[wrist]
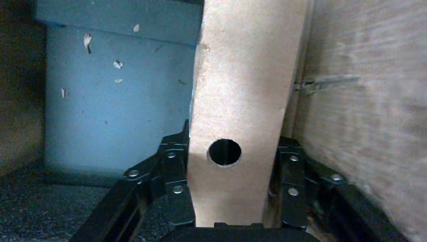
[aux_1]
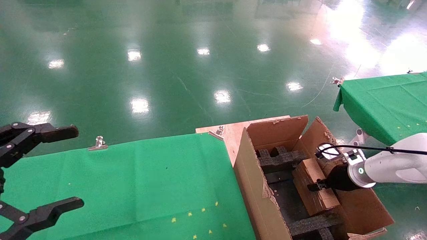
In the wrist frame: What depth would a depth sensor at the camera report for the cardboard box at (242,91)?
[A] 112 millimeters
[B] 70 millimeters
A
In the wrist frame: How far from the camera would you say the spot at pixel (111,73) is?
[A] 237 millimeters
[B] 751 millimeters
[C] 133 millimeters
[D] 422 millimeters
A
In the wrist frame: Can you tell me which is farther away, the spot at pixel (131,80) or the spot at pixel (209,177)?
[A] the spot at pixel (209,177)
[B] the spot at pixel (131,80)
B
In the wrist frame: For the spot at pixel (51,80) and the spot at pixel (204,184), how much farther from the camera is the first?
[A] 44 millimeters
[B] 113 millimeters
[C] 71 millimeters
B
